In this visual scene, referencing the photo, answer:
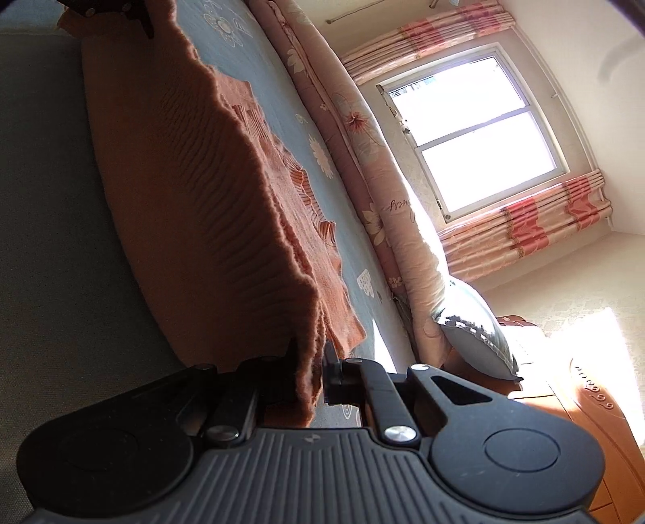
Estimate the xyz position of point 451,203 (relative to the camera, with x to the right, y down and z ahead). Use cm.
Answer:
(124.5, -65.7, 241.4)

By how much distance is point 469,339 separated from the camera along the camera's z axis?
0.89 metres

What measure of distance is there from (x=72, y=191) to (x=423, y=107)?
2.91 m

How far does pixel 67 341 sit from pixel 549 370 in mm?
1323

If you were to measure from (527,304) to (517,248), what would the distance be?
23.71 inches

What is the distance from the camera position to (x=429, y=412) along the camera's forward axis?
0.232 ft

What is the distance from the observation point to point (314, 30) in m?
0.96

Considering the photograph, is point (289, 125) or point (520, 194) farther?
point (520, 194)

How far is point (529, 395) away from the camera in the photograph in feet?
2.47

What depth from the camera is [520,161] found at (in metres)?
2.11

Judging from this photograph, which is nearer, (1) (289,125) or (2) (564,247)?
(1) (289,125)

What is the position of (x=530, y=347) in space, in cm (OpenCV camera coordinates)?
(100.1, 32.1, 108.0)

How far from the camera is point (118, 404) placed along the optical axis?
0.197 ft

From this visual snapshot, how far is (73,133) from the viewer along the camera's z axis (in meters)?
0.15

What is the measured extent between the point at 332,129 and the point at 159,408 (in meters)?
1.07

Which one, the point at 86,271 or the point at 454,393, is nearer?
the point at 454,393

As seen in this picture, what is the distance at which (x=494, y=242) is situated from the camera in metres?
2.13
